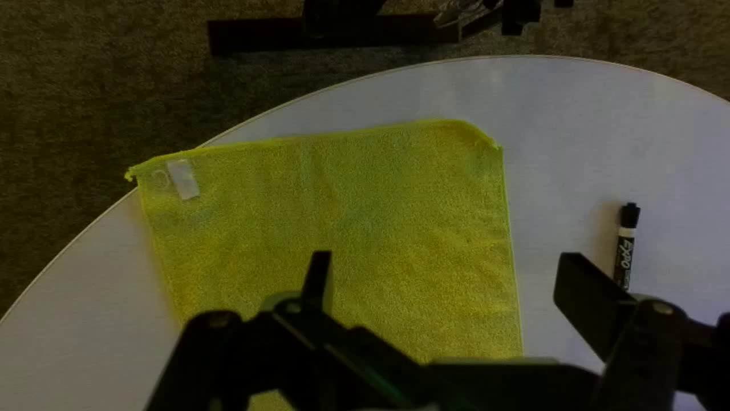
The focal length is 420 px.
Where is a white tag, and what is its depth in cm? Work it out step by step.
Location: (178, 167)
Edge pixels: (176, 160), (189, 198)
Apparent size = √((189 − 176)² + (198 − 160)²) = 40 px
True size ≈ 3.8 cm
Distance from the camera = focal length × true size / apparent size = 420 × 3.8 / 40 = 39.9 cm
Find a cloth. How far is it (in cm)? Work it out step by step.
Location: (384, 194)
Edge pixels: (161, 270), (509, 234)
Apparent size = √((509 − 161)² + (270 − 234)²) = 350 px
True size ≈ 36.2 cm
Distance from the camera = focal length × true size / apparent size = 420 × 36.2 / 350 = 43.4 cm
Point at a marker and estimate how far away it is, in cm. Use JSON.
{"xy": [629, 210], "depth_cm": 47.6}
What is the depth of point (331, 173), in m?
0.417
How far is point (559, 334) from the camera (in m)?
0.507
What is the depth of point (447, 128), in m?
0.429
